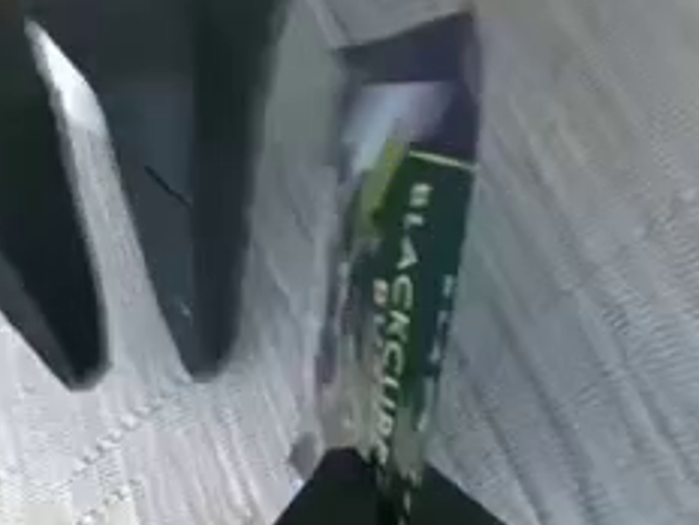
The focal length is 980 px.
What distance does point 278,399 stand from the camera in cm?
15.8

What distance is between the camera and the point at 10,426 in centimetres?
20.3

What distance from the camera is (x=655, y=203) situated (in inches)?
5.09

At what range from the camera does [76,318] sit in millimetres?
180

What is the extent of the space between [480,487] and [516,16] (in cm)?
6.9

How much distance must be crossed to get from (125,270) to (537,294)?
90 mm

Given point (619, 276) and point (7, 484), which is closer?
point (619, 276)

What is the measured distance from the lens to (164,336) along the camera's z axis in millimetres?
180

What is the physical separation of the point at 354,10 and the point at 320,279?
0.048 m

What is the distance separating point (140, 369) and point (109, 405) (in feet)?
0.034

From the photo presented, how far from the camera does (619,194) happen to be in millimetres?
133

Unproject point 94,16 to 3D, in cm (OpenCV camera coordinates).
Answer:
(-3.5, -3.4, 13.8)

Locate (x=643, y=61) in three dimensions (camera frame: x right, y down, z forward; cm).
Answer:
(3.9, -2.6, 13.6)

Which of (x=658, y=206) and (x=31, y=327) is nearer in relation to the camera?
(x=658, y=206)

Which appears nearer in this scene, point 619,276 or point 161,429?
point 619,276

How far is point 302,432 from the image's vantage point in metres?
0.153

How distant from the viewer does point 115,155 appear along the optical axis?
15.0 cm

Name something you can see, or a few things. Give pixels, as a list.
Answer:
- dark sachet [396,227]
